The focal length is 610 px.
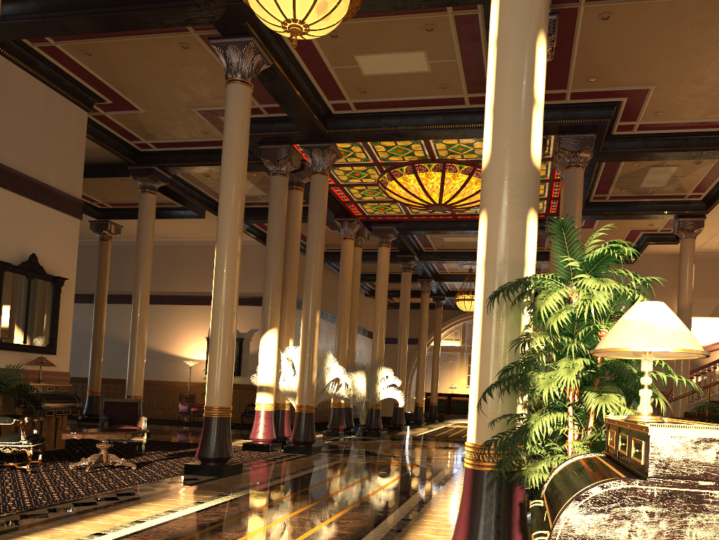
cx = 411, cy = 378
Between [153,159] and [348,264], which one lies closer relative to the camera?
[153,159]

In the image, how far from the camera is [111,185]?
15.6 metres

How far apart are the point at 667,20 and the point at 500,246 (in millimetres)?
6556

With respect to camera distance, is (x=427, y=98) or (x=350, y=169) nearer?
(x=427, y=98)

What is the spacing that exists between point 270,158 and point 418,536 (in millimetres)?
9066

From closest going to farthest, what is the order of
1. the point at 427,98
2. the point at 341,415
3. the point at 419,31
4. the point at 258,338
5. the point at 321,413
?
the point at 419,31, the point at 427,98, the point at 341,415, the point at 258,338, the point at 321,413

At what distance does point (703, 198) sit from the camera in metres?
14.6

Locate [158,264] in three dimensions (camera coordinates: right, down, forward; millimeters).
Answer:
(-8872, -4033, 21590)

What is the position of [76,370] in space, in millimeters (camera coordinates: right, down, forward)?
(-11968, -289, 22036)

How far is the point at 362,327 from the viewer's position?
29.5 metres

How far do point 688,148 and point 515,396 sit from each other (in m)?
9.97

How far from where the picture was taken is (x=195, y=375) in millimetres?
21165

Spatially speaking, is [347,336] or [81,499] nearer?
[81,499]

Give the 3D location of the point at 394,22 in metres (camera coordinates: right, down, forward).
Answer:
(-0.25, -4.81, 8.25)

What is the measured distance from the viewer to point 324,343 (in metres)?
24.0

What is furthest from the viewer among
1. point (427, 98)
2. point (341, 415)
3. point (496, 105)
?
point (341, 415)

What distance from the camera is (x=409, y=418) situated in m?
30.2

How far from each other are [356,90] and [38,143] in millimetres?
5128

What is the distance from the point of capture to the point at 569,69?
30.3 ft

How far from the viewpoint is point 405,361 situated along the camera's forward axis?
67.4 ft

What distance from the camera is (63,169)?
10260 mm

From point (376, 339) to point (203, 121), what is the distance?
7384 millimetres

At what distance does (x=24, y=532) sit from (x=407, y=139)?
910cm
